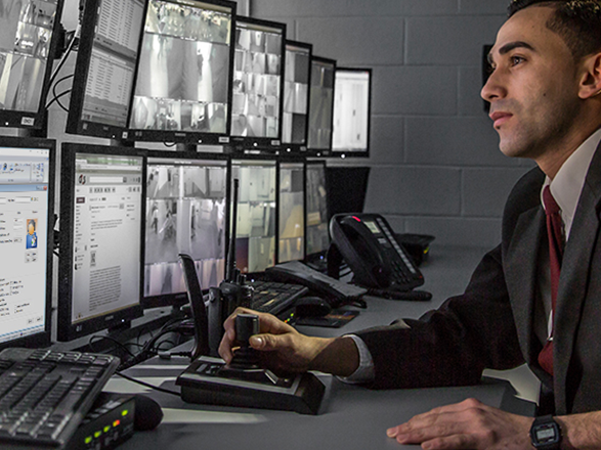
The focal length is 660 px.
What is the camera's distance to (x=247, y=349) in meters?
1.07

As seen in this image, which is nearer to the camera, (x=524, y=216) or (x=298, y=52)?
(x=524, y=216)

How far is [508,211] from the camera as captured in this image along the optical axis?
1.34m

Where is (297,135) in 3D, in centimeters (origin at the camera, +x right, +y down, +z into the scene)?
(-1, -34, 249)

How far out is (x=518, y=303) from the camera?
1227mm

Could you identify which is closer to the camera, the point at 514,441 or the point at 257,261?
the point at 514,441

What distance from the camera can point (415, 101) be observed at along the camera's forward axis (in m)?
3.56

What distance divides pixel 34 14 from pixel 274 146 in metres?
1.09

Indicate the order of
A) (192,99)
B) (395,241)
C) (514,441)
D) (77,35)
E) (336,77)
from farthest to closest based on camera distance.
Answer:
(336,77)
(395,241)
(192,99)
(77,35)
(514,441)

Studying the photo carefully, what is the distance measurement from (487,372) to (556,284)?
0.89 feet

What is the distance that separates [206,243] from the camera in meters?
1.75

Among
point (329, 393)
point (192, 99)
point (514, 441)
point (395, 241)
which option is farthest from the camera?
point (395, 241)

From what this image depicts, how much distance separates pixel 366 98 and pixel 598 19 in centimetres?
206

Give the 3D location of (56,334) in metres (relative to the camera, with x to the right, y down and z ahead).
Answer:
(-0.48, 0.22, 1.28)

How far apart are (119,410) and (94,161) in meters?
0.64

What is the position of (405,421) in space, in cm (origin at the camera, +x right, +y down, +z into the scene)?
(16, 30, 101)

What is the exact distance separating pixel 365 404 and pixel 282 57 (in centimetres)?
141

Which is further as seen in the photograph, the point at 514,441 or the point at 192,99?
the point at 192,99

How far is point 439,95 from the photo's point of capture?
353cm

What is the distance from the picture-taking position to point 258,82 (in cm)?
213

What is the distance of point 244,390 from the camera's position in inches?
39.9

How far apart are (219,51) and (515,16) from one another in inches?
33.6

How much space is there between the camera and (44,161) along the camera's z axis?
114 centimetres
